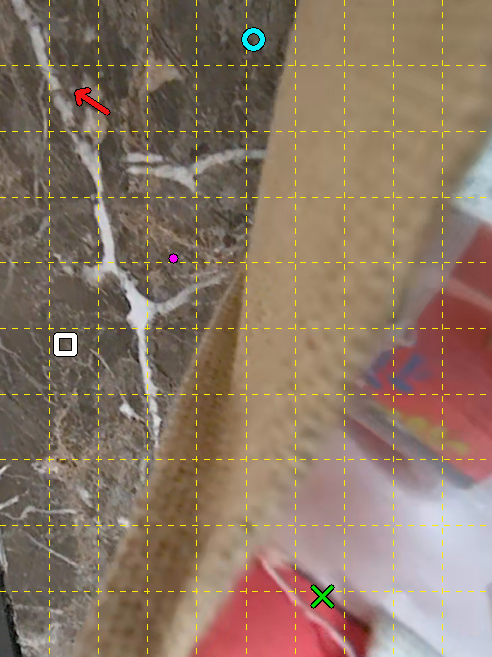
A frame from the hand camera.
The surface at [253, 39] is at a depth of 10.9 in.
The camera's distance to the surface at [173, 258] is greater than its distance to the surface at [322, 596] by 8.3 in.
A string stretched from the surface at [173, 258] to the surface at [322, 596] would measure 8.9 in.
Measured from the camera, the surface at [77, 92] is 11.5 in away.
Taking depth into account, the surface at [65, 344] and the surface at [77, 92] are 4.6 in apart.
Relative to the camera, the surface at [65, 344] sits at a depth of 13.2 in.
